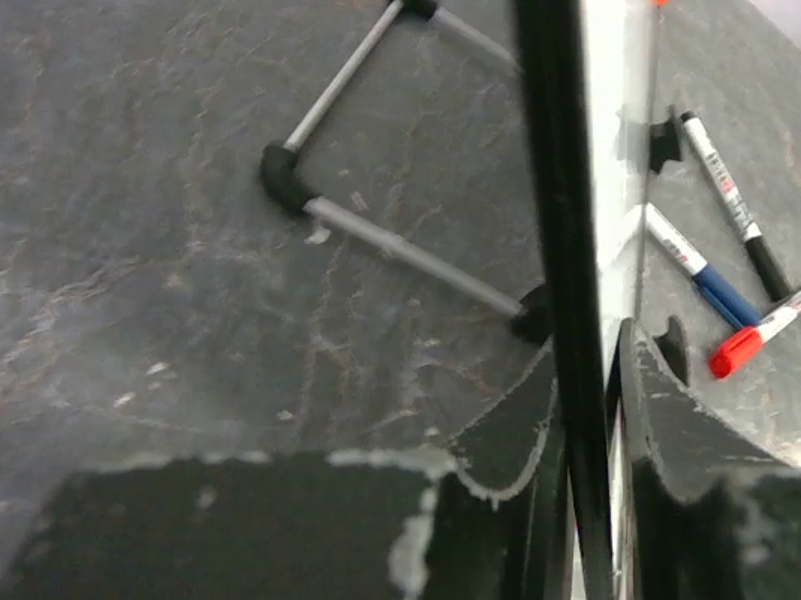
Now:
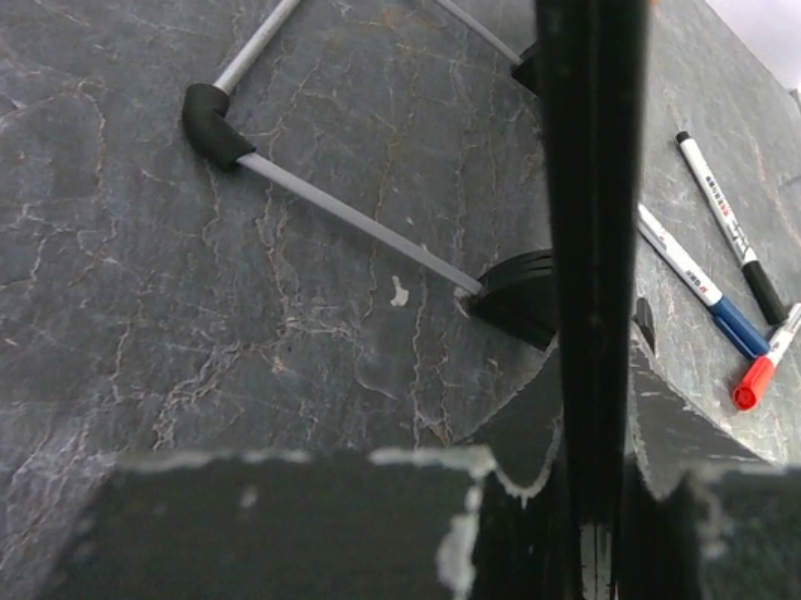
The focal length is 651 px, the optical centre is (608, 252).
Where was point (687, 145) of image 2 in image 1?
[692, 125]
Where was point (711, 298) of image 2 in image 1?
[694, 267]
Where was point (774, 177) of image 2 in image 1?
out of view
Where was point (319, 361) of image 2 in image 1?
[220, 280]
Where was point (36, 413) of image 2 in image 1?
out of view
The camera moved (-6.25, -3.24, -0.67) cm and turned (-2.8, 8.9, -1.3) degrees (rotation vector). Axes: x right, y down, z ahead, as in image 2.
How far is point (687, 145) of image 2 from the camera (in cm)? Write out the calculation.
Same point in image 1: (692, 125)
Lens distortion: small
With the camera's turn undone = (692, 125) rotated by (2.8, -8.9, 1.3) degrees = (594, 94)
Shift in x = 594 - 687 = -93 px
Pixels from centre = 594 - 608 = -14 px
Depth = (focal length · move right - pixels from centre · move ahead) / shift = (651 · (-6.25) - (-14) · (-0.67)) / (-93) = (-4068.75 - 9.38) / (-93) = -4078.13 / (-93) = 43.9 cm
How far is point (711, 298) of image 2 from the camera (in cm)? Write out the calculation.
Same point in image 1: (694, 267)
Lens distortion: small
With the camera's turn undone = (694, 267) rotated by (2.8, -8.9, 1.3) degrees = (592, 236)
Shift in x = 592 - 711 = -119 px
Pixels from centre = 592 - 608 = -16 px
Depth = (focal length · move right - pixels from centre · move ahead) / shift = (651 · (-6.25) - (-16) · (-0.67)) / (-119) = (-4068.75 - 10.72) / (-119) = -4079.47 / (-119) = 34.3 cm
